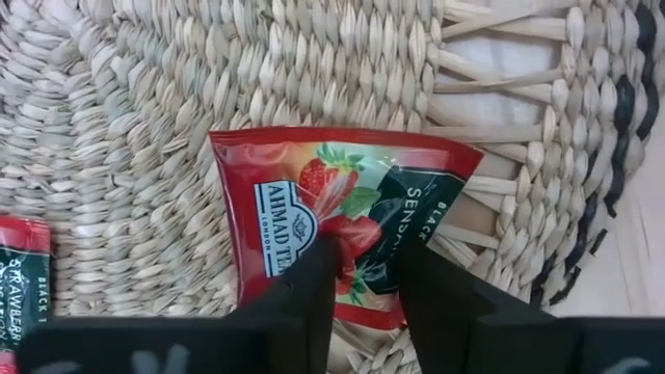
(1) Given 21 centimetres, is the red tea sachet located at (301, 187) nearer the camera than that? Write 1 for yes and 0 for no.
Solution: 1
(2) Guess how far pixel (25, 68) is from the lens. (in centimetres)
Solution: About 11.2 centimetres from the camera.
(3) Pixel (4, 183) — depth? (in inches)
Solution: The depth is 4.7 inches.
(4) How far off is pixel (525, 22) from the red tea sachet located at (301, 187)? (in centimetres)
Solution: They're about 7.4 centimetres apart.
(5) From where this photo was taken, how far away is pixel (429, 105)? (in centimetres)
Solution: Around 9.6 centimetres.
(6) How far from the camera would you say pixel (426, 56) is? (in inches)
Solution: It's roughly 3.7 inches from the lens.
